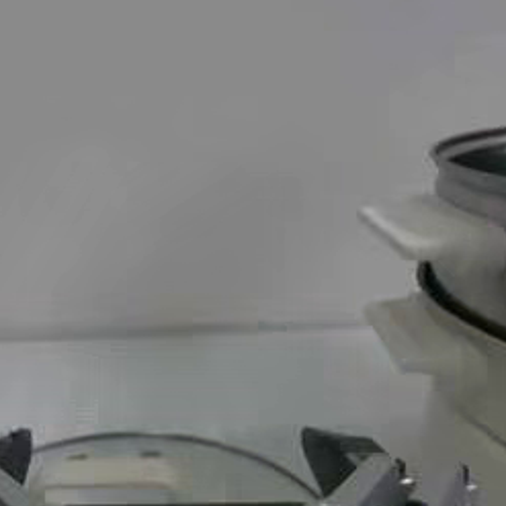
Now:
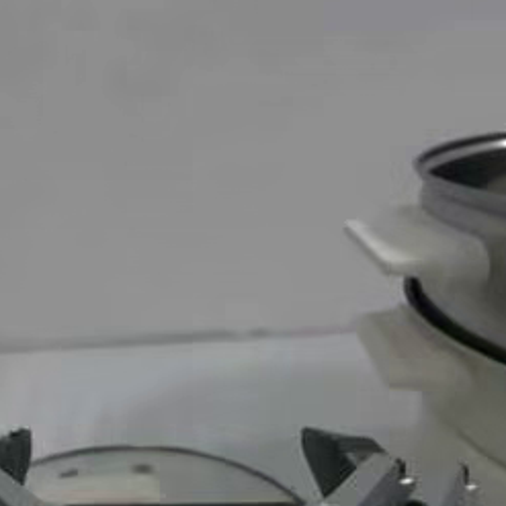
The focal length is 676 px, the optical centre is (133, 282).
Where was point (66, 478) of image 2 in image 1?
[75, 461]
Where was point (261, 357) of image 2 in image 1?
[264, 348]
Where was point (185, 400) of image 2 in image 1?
[189, 389]
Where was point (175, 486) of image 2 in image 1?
[183, 472]
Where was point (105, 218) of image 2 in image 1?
[111, 207]
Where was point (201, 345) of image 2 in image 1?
[205, 335]
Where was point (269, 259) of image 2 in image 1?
[274, 251]
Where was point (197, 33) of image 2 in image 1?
[208, 24]
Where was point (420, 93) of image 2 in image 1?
[428, 88]
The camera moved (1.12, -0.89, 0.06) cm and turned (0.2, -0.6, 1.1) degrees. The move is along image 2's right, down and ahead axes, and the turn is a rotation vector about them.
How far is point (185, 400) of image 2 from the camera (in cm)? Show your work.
Match in image 1: (189, 389)
Lens distortion: small
With the camera's turn undone = (189, 389) rotated by (-0.2, 0.6, -1.1) degrees = (198, 390)
Shift in x = 198 - 185 = 13 px
Pixels from centre = 198 - 133 = 65 px
Depth = (focal length * move right - pixels from centre * move ahead) / shift = (676 * 1.12 - 65 * 0.06) / 13 = (757.12 - 3.9) / 13 = 753.22 / 13 = 57.9 cm
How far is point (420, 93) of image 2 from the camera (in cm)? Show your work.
Match in image 1: (428, 88)
Lens distortion: small
With the camera's turn undone = (428, 88) rotated by (-0.2, 0.6, -1.1) degrees = (432, 84)
Shift in x = 432 - 420 = 12 px
Pixels from centre = 432 - 133 = 299 px
Depth = (focal length * move right - pixels from centre * move ahead) / shift = (676 * 1.12 - 299 * 0.06) / 12 = (757.12 - 17.94) / 12 = 739.18 / 12 = 61.6 cm
